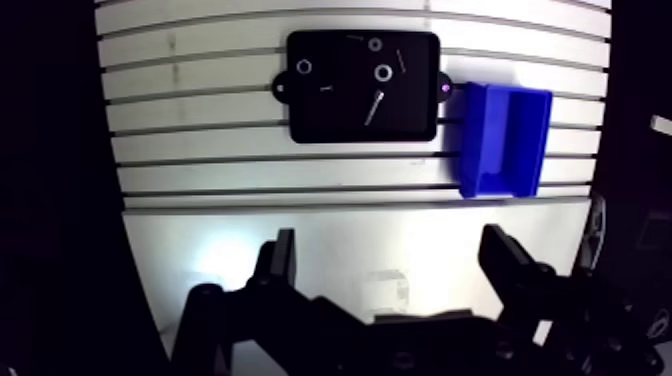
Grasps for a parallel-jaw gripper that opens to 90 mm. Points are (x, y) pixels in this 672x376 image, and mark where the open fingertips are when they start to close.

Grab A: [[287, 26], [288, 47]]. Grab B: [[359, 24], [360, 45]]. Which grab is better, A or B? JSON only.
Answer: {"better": "B", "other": "finger_hits_object"}

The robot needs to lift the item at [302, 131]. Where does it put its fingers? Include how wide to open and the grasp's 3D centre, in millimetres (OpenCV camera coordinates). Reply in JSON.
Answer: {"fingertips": [[363, 21], [363, 47]], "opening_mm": 35, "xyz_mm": [54, -204, 467]}

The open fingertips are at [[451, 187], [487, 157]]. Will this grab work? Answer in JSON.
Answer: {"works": true}

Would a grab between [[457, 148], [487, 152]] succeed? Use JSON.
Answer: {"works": true}

